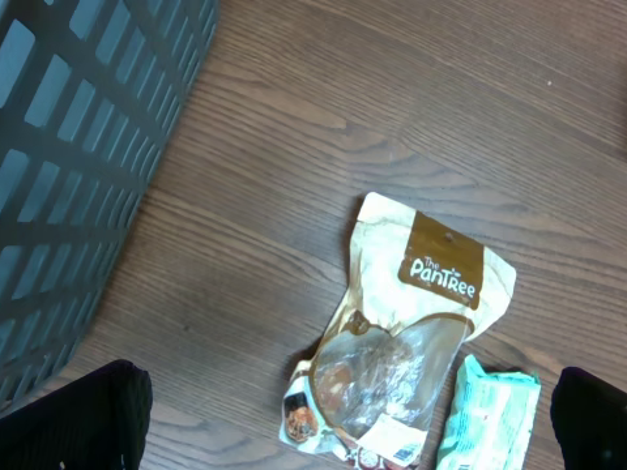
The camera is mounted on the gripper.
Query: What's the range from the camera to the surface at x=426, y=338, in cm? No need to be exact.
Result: 33 centimetres.
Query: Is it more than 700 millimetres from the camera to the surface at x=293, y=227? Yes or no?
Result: No.
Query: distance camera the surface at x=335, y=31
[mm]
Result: 380 millimetres.
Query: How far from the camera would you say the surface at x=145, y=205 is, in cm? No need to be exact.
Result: 37 centimetres.
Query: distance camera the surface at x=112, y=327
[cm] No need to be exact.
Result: 36 centimetres.
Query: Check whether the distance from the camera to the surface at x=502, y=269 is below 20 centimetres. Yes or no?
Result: No.
